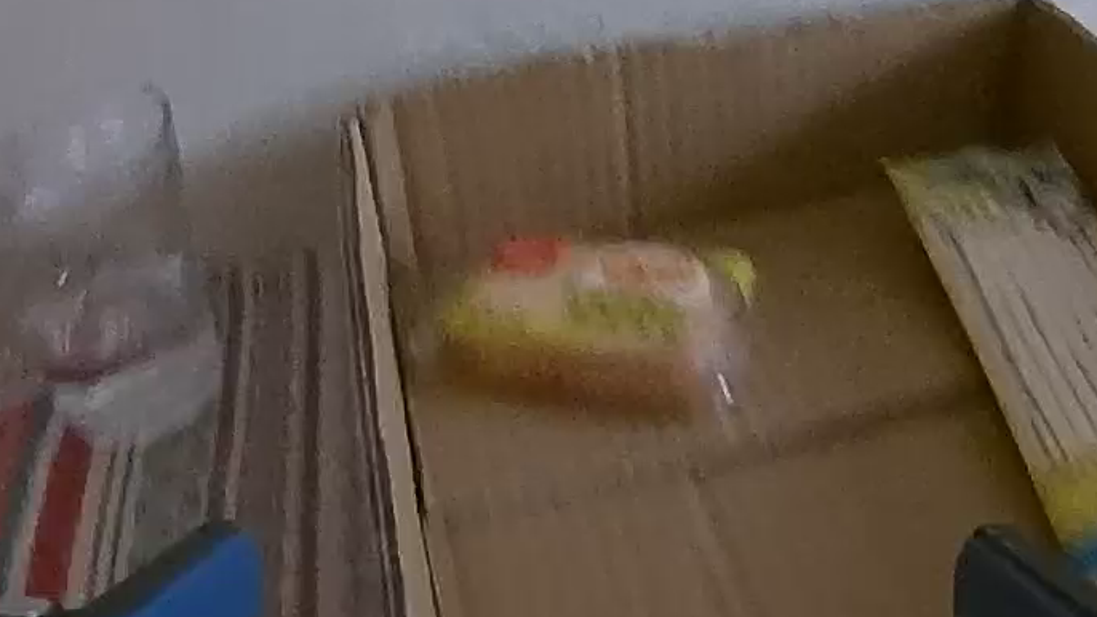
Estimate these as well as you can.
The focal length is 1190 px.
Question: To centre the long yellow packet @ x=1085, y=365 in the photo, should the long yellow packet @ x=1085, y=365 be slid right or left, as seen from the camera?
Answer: left

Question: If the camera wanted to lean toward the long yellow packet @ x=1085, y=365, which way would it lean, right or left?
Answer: right

